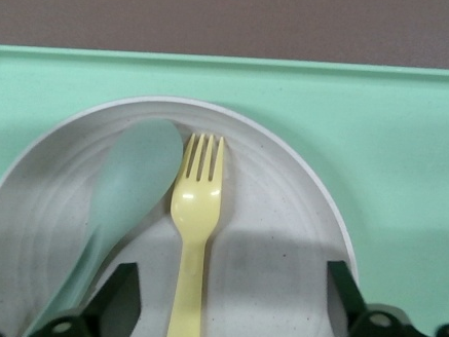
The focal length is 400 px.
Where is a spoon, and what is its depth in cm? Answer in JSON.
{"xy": [139, 169], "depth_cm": 19.3}
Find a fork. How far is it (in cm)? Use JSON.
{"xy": [198, 184], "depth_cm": 20.4}
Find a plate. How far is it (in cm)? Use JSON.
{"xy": [281, 230], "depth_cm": 21.8}
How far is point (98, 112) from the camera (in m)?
0.196
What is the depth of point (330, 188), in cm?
21.8
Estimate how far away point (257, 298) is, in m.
0.219
